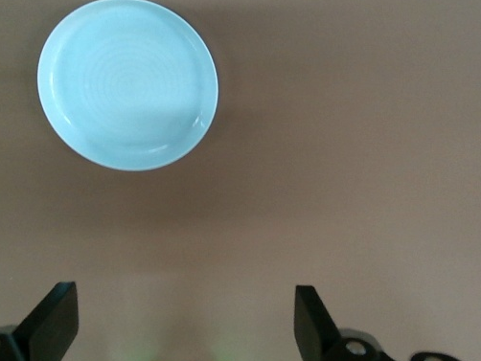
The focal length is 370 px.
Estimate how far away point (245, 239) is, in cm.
51.9
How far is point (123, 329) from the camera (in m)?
0.58
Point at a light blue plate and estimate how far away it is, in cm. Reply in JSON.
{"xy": [127, 81], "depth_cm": 40.0}
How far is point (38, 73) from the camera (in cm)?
37.6
